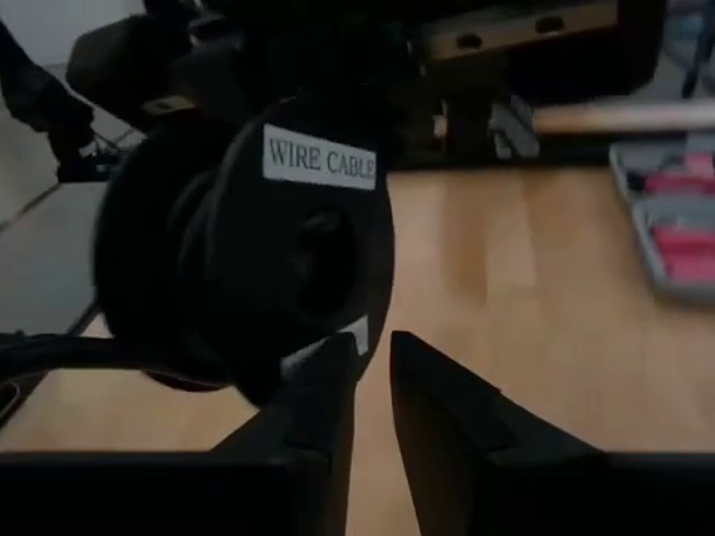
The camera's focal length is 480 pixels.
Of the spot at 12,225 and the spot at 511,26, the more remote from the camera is the spot at 12,225.
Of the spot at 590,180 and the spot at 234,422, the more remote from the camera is the spot at 590,180.
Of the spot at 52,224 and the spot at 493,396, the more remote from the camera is the spot at 52,224.
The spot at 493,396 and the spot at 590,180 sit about 565 mm from each other.
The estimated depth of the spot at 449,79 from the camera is 140 mm.
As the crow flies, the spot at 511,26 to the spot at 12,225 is 2791 mm.
